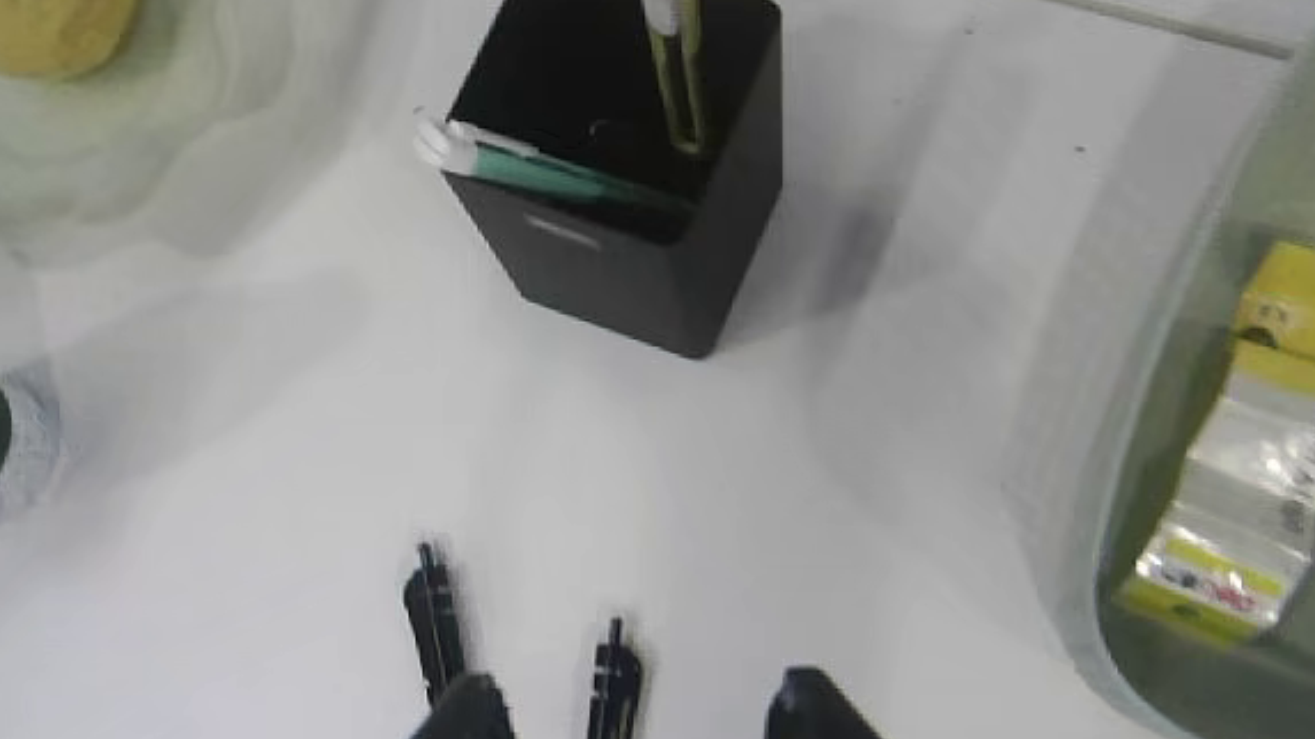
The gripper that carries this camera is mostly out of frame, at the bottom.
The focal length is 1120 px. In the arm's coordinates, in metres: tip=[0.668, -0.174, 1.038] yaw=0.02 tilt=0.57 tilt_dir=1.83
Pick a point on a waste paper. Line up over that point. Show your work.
Waste paper: pixel (1254, 478)
Spot straight below the gripper: (726, 643)
Offset right in the picture ≈ 0.152 m
Offset up in the picture ≈ 0.047 m
Picture right, in the arm's axes = (cos(yaw), sin(yaw)) = (cos(0.02), sin(0.02)) = (1.000, 0.020)
Picture up, in the arm's axes = (-sin(yaw), cos(yaw)) = (-0.020, 1.000)
Move = offset right * picture right + offset up * picture up = 0.152 * (1.000, 0.020) + 0.047 * (-0.020, 1.000) = (0.151, 0.050) m
New position = tip + move = (0.668, -0.174) + (0.151, 0.050) = (0.819, -0.124) m
Length of the move = sqrt(0.151^2 + 0.050^2) = 0.159 m
Already lined up (within 0.02 m)? 0.159 >= 0.02, so no
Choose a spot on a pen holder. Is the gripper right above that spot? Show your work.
Pen holder: pixel (623, 154)
Spot straight below the gripper: (726, 643)
Offset right in the picture ≈ -0.034 m
Offset up in the picture ≈ 0.170 m
Picture right, in the arm's axes = (cos(yaw), sin(yaw)) = (cos(0.02), sin(0.02)) = (1.000, 0.020)
Picture up, in the arm's axes = (-sin(yaw), cos(yaw)) = (-0.020, 1.000)
Move = offset right * picture right + offset up * picture up = -0.034 * (1.000, 0.020) + 0.170 * (-0.020, 1.000) = (-0.037, 0.169) m
New position = tip + move = (0.668, -0.174) + (-0.037, 0.169) = (0.631, -0.005) m
Length of the move = sqrt((-0.037)^2 + 0.169^2) = 0.173 m
Lined up (within 0.02 m)? 0.173 >= 0.02, so no
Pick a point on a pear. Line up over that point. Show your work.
Pear: pixel (26, 8)
Spot straight below the gripper: (726, 643)
Offset right in the picture ≈ -0.244 m
Offset up in the picture ≈ 0.225 m
Picture right, in the arm's axes = (cos(yaw), sin(yaw)) = (cos(0.02), sin(0.02)) = (1.000, 0.020)
Picture up, in the arm's axes = (-sin(yaw), cos(yaw)) = (-0.020, 1.000)
Move = offset right * picture right + offset up * picture up = -0.244 * (1.000, 0.020) + 0.225 * (-0.020, 1.000) = (-0.248, 0.220) m
New position = tip + move = (0.668, -0.174) + (-0.248, 0.220) = (0.420, 0.046) m
Length of the move = sqrt((-0.248)^2 + 0.220^2) = 0.332 m
Already lined up (within 0.02 m)? 0.332 >= 0.02, so no
